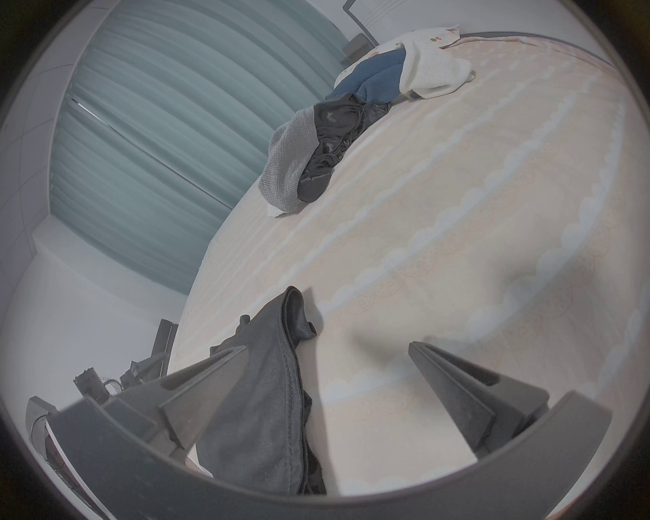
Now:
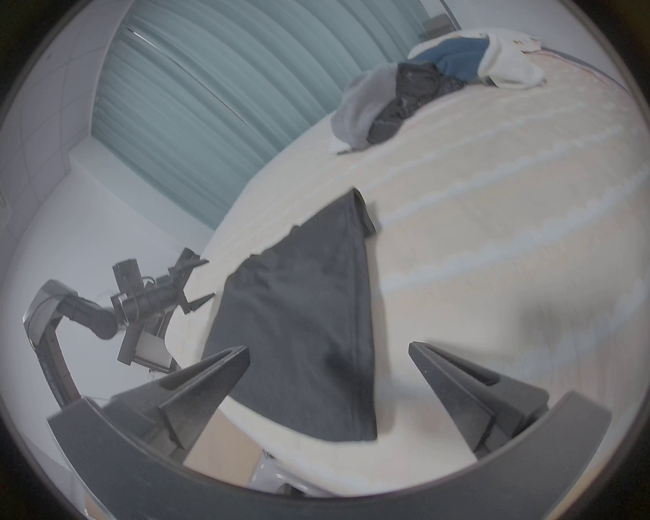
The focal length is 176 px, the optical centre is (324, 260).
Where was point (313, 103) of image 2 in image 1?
[256, 152]
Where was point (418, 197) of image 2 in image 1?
[354, 278]
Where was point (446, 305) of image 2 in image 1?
[394, 419]
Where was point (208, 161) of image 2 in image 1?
[167, 228]
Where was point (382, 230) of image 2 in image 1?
[322, 325]
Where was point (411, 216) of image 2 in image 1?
[349, 307]
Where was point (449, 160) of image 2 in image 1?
[382, 219]
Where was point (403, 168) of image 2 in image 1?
[336, 236]
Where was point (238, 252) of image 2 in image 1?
[203, 336]
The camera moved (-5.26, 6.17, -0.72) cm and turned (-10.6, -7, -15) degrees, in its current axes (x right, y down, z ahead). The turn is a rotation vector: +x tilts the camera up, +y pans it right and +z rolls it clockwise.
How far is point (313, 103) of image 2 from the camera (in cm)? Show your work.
In image 1: (256, 152)
Lens distortion: too large to triangulate
Depth ~ 108.1 cm
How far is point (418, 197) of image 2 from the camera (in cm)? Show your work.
In image 1: (354, 278)
Lens distortion: too large to triangulate
Depth ~ 16.3 cm
